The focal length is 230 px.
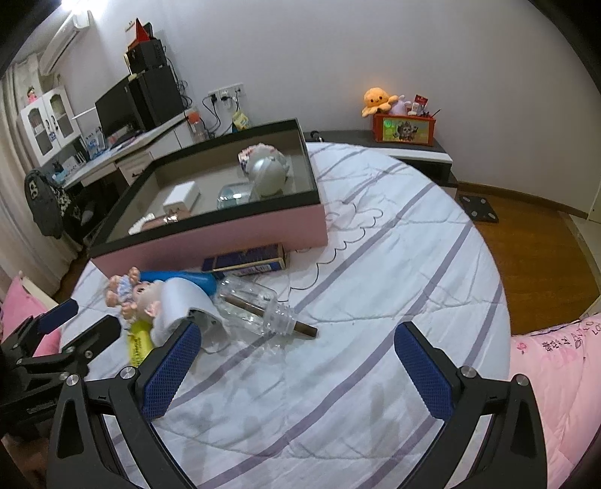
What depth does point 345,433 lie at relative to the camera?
0.108 metres

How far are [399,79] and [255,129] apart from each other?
45.25 inches

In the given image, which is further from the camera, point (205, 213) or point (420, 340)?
point (205, 213)

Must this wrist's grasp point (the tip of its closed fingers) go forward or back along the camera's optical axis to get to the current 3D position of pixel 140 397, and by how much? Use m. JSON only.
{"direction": "back", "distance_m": 0.076}

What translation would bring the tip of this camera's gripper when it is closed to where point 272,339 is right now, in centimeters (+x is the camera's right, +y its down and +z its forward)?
(-1.8, 2.3, 3.2)

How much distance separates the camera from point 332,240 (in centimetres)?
21.3

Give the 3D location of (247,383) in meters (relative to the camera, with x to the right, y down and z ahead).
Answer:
(-0.033, 0.086, 0.140)

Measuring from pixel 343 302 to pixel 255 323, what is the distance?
0.068 meters

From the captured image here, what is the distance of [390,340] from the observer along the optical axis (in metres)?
0.142

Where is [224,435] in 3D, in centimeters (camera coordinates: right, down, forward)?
(-4.7, 11.8, 11.5)

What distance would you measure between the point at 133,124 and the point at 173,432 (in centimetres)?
187.4

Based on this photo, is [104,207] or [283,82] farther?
[104,207]

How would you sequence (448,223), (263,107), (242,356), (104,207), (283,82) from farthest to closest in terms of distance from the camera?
(104,207) → (263,107) → (283,82) → (448,223) → (242,356)

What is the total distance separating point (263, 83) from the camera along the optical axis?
3.462ft

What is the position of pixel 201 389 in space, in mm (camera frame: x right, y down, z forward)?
(-69, 96, 140)

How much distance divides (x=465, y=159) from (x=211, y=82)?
5.594 ft

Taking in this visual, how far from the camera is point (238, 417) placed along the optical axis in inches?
4.89

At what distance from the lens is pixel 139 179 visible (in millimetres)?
310

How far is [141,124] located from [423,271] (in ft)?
4.919

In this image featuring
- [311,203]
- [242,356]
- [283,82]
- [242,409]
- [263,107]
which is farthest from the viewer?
[263,107]

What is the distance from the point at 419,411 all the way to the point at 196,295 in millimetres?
171

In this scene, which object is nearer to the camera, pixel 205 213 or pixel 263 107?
pixel 205 213

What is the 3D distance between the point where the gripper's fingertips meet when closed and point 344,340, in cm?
4.3

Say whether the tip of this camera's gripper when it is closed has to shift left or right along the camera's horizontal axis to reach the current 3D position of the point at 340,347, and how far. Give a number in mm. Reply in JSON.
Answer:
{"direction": "right", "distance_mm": 29}

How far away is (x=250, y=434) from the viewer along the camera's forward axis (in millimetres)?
115

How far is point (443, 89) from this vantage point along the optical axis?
854 millimetres

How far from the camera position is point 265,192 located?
25.9cm
